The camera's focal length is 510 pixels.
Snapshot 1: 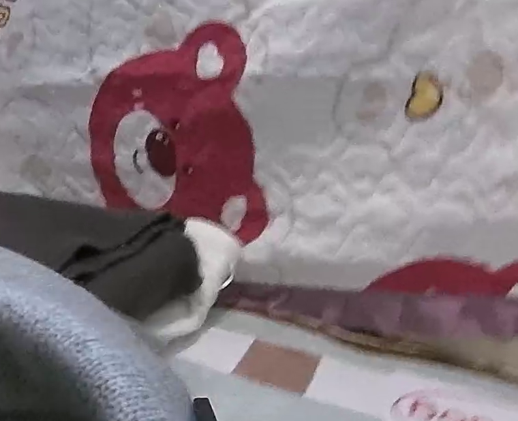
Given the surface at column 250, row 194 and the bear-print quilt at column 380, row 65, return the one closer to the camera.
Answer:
The bear-print quilt at column 380, row 65 is closer to the camera.
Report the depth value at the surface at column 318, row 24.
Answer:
442 mm, roughly.
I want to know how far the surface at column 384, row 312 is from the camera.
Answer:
It's 494 mm away.
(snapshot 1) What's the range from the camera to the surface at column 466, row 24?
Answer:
Looks like 401 mm.
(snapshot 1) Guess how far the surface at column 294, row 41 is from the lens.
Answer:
Close to 455 mm.
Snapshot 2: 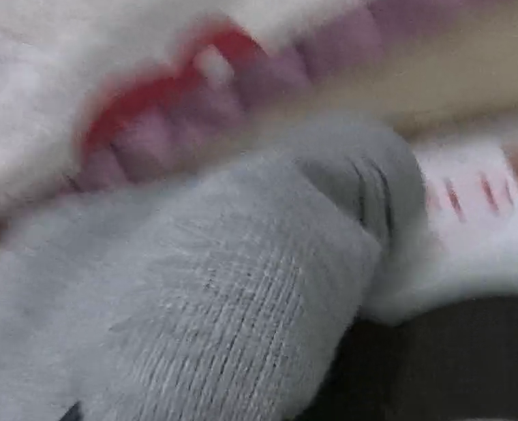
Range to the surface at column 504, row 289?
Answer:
Maybe 234 mm.
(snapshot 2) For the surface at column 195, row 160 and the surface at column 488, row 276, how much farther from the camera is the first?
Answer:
The surface at column 195, row 160 is 182 mm farther back.
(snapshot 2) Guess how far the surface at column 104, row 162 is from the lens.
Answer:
That's 434 mm.
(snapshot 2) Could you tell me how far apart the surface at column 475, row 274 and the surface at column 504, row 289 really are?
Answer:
It's about 19 mm.
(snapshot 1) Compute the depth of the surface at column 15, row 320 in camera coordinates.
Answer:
The camera is 87 mm from the surface at column 15, row 320.
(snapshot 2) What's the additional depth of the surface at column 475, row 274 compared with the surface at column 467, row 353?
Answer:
by 38 mm
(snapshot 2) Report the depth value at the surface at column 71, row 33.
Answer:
365 mm.
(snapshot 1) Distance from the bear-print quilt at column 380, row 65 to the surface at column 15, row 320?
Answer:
The distance is about 414 mm.
